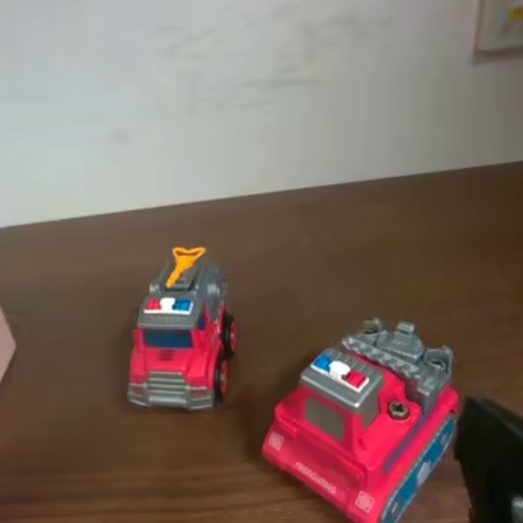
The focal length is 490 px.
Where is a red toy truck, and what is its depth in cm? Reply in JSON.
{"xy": [362, 431], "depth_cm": 22.2}
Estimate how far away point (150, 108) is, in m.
0.58
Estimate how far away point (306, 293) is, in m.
0.42
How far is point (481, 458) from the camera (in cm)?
8.6
